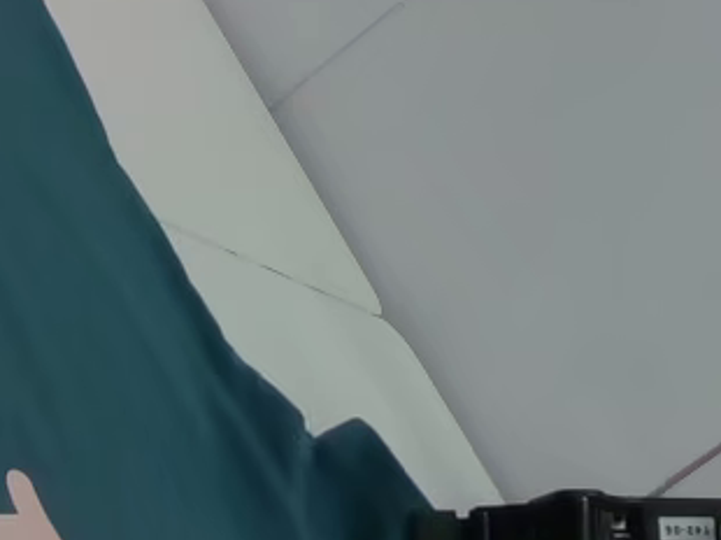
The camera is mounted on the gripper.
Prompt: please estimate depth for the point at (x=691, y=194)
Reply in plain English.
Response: 891 millimeters, roughly.

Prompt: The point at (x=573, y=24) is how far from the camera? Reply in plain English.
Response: 941 millimeters or so.

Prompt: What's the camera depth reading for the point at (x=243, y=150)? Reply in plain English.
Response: Depth: 895 millimeters.

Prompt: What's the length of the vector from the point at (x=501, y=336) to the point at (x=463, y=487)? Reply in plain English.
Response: It comes to 130 millimeters.

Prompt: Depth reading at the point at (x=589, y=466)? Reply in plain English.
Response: Estimated at 892 millimeters.

